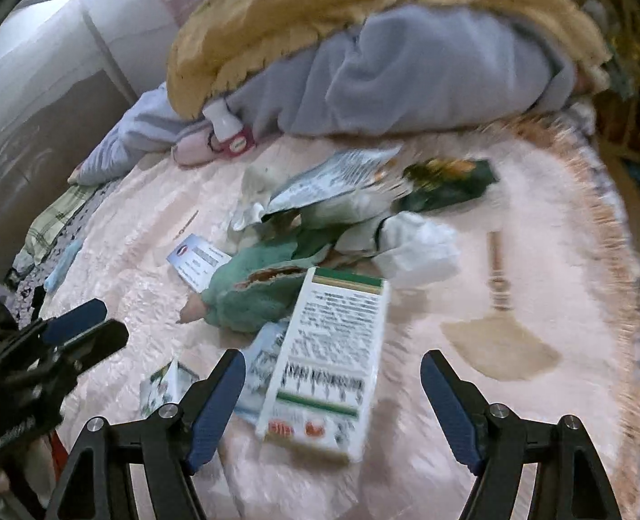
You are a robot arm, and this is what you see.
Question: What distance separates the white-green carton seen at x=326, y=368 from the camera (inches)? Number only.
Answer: 5

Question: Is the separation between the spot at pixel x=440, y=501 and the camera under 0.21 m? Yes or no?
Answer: Yes.

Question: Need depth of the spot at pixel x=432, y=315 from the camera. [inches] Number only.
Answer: 6

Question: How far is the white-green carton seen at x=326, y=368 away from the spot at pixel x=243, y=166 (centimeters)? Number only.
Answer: 35

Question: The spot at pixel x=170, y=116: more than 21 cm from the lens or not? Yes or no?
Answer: Yes.

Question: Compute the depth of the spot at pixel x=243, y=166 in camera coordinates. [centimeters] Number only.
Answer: 40

